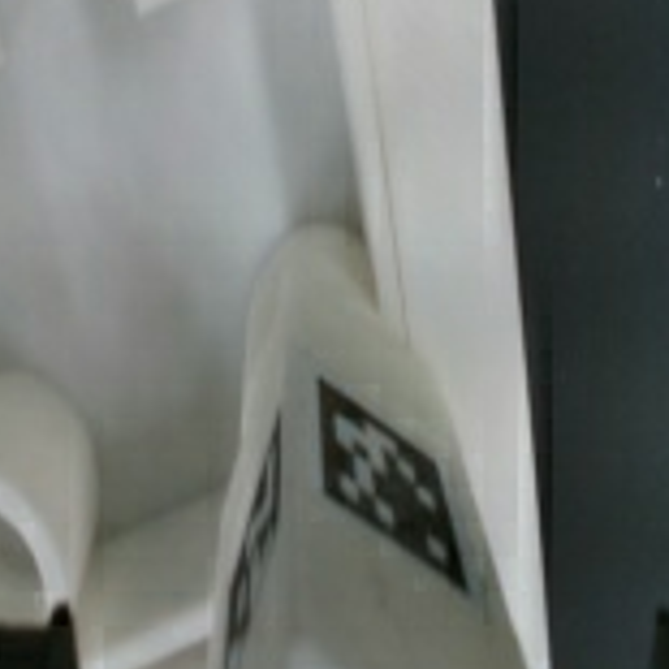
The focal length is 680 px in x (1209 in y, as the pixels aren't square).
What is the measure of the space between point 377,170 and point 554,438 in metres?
0.074

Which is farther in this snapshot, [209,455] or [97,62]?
[209,455]

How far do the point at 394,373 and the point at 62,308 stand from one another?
0.254 ft

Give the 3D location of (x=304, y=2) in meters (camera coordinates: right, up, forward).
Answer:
(-0.006, 0.039, 0.141)

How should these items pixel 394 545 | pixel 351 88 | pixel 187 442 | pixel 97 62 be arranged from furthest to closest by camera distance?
1. pixel 187 442
2. pixel 97 62
3. pixel 351 88
4. pixel 394 545

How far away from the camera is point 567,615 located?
18.2 centimetres

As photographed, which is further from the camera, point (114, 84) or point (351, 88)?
point (114, 84)

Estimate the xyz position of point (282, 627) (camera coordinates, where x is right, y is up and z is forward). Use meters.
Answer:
(-0.005, -0.017, 0.072)

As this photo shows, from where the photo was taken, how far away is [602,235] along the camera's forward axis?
160mm

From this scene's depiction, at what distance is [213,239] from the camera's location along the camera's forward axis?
15.0cm

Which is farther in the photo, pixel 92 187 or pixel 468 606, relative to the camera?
pixel 92 187

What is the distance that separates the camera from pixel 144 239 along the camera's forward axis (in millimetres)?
148

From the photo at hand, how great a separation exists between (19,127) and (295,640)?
0.342 feet

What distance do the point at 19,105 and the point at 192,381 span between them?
0.049 meters

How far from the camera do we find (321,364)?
0.355 feet

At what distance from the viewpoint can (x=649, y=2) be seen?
5.88 inches

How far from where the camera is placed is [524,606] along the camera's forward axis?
5.68 inches

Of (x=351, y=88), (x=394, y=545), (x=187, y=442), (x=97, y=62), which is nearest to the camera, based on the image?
(x=394, y=545)

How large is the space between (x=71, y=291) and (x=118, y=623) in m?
0.042

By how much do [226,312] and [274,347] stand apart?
0.036m

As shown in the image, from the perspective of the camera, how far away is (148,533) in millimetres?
161

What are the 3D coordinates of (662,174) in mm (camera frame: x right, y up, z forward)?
(75, 21, 158)

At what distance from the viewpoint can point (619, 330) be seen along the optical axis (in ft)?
0.544
